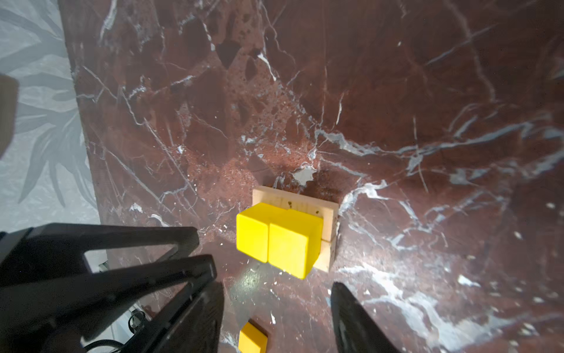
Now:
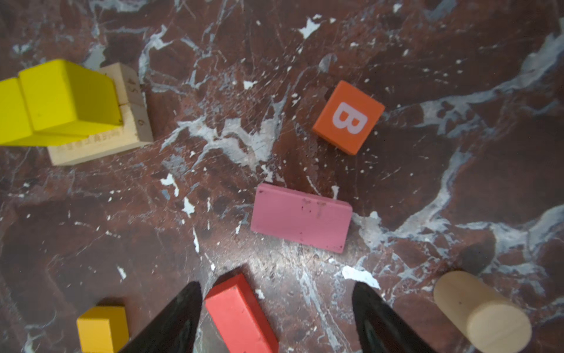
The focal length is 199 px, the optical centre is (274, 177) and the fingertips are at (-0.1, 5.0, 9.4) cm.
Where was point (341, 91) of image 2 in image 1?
out of view
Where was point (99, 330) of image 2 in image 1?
[252, 348]
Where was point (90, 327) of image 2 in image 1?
[247, 342]
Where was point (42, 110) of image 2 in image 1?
[280, 258]
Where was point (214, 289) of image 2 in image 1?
out of view
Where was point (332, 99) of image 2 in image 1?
out of view
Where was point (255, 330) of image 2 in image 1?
out of view
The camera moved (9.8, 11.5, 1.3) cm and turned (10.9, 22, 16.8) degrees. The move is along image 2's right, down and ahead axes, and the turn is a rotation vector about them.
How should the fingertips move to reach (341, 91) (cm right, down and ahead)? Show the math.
Match in image 1: out of view, so can't triangulate
Estimated depth ≈ 11.4 cm
Right of the camera ≈ 3.8 cm
Down from the camera ≈ -4.6 cm
Offset = (right, down, depth) - fingertips = (3.8, -4.6, 11.4) - (-0.1, 5.0, 9.4) = (3.9, -9.6, 2.0) cm
If I closed now, would that point be between the fingertips? no
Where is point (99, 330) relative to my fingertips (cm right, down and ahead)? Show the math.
Match in image 1: (252, 348)
Lens distortion: small
With the camera's turn undone = (252, 348) rotated by (-10.9, -22, -16.8) degrees = (230, 459)
Shift in x = 230 - 99 = 131 px
Pixels from centre = 230 - 274 = -44 px
Depth = (focal length * move right - pixels from centre * move ahead) / shift = (199 * 9.8 - (-44) * 1.3) / 131 = (1950.2 - (-57.2)) / 131 = 2007.4 / 131 = 15.3 cm
Right of the camera ≈ -13.5 cm
Down from the camera ≈ 11.0 cm
Offset = (right, down, depth) - fingertips = (-13.5, 11.0, 15.3) - (-0.1, 5.0, 9.4) = (-13.4, 6.0, 5.9) cm
If I closed now, would that point be between the fingertips? no
